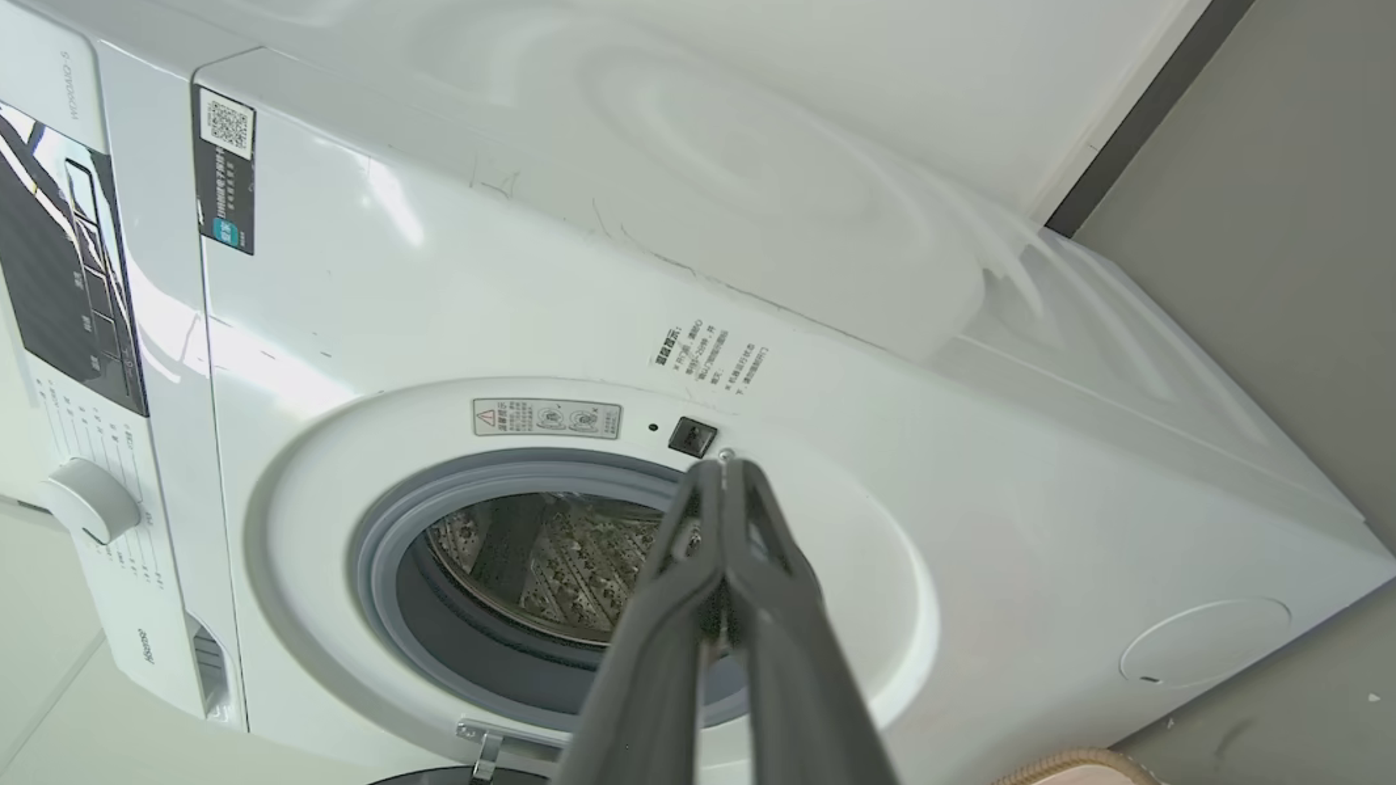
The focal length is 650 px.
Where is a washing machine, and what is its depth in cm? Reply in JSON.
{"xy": [448, 264], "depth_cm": 27.7}
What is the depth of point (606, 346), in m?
0.30
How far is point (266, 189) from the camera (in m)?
0.26
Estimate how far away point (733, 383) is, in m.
0.31
